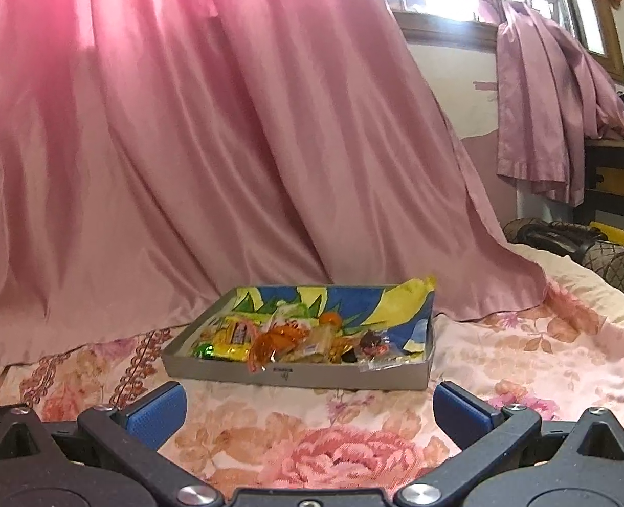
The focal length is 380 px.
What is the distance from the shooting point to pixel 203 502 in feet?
0.164

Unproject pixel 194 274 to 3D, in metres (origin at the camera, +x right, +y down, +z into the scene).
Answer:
(-0.232, 0.040, 0.732)

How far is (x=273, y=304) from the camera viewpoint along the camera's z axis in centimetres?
67.0

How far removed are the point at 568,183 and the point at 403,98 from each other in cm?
49.1

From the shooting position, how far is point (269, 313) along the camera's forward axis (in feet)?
2.129

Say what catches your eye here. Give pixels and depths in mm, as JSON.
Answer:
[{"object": "bag", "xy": [587, 247], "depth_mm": 568}]

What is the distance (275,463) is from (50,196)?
654mm

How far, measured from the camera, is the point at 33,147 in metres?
0.577

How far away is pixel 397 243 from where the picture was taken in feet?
2.238

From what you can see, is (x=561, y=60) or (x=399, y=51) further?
(x=561, y=60)

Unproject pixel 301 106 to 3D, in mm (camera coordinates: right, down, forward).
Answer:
(-18, -260, 640)

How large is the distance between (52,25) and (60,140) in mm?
279

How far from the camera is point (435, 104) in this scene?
25.14 inches

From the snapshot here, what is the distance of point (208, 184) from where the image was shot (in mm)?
692

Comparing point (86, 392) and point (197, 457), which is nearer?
point (197, 457)

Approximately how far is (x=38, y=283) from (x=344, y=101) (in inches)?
27.07

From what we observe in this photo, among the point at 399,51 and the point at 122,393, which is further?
the point at 399,51

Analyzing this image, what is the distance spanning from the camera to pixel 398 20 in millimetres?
755
